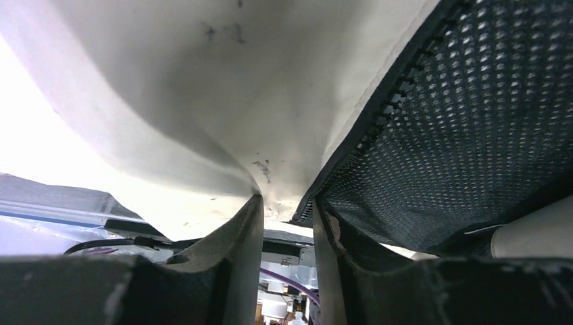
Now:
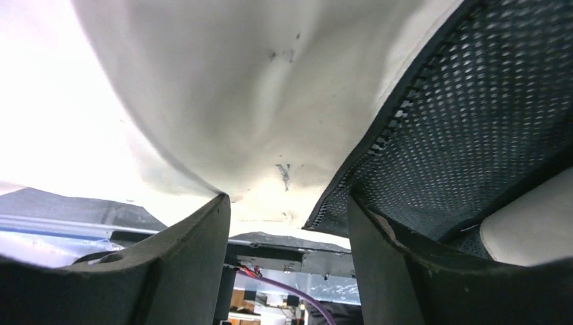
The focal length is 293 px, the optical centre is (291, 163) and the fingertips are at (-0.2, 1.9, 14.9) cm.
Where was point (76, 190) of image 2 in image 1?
[60, 180]
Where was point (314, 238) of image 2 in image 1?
[306, 233]
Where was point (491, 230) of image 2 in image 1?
[503, 235]
